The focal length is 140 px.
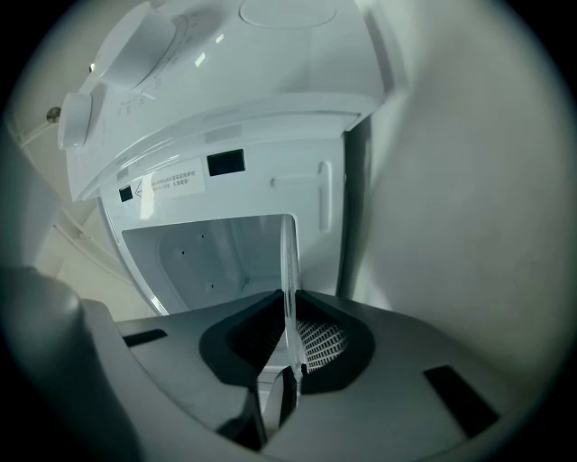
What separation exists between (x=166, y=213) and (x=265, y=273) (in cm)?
38.0

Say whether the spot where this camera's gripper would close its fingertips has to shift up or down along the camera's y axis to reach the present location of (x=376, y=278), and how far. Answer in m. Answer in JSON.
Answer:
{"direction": "up", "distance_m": 0.020}

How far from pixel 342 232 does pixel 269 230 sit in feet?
0.997

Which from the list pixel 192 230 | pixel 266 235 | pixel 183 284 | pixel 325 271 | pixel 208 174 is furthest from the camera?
pixel 266 235

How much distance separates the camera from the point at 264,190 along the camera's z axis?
0.071 meters

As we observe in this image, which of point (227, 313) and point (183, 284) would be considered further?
point (183, 284)

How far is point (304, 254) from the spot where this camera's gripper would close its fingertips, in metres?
0.042

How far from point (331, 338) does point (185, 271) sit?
23.8cm

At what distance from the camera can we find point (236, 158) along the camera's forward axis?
0.064 meters

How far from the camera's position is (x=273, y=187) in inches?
2.75

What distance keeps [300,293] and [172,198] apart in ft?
0.364

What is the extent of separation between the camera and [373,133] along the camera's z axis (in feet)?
0.199

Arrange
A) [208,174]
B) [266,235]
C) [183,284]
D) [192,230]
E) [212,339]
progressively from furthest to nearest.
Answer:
1. [266,235]
2. [192,230]
3. [183,284]
4. [208,174]
5. [212,339]

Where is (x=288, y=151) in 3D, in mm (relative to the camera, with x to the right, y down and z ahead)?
(-1, -39, 63)

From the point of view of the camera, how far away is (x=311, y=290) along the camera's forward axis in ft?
0.328

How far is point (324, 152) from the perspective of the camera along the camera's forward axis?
0.063 m

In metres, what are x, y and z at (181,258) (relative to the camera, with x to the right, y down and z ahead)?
(-0.181, 0.050, 0.189)

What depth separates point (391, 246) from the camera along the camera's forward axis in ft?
0.207

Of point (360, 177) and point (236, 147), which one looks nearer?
point (236, 147)

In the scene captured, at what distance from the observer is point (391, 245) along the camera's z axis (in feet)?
0.206

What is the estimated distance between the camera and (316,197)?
0.072m

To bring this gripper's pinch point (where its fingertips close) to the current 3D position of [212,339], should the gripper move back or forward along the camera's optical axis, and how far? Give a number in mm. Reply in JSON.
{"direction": "back", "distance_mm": 60}

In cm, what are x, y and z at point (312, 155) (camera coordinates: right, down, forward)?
(1.1, -3.7, 6.4)

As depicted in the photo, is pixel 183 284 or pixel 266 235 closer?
pixel 183 284

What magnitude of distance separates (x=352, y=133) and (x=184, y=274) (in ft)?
0.933

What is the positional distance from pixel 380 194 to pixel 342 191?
2.3 centimetres

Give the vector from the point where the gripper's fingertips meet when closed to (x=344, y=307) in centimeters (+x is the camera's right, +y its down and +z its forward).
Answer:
(4.1, -0.4, -3.2)
